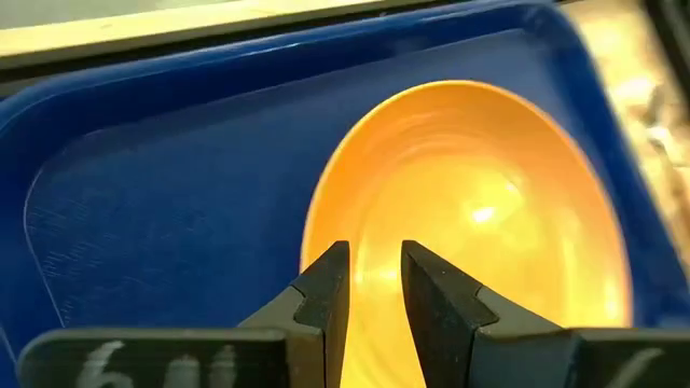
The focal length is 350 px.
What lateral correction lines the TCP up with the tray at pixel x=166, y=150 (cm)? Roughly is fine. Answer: left by 11cm
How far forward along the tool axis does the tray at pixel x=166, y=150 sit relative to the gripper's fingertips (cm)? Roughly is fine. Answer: about 9cm
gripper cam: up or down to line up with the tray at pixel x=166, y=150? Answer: up
